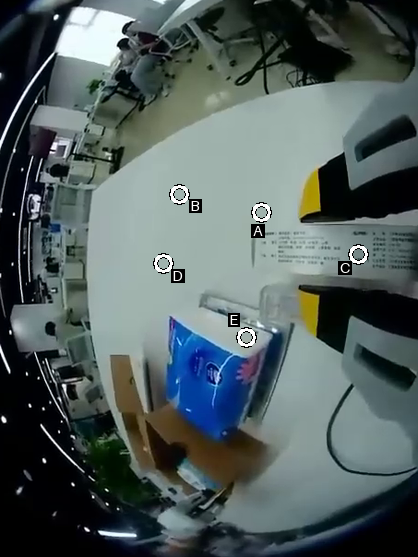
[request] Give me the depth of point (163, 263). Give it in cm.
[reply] Somewhere near 30.2 cm.
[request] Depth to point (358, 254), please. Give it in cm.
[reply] Looks like 7.2 cm.
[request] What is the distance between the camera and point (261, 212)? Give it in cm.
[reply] 18.0 cm from the camera.
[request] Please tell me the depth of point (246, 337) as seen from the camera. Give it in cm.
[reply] 16.5 cm or so.
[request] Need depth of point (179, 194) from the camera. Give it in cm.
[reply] Looks like 26.6 cm.
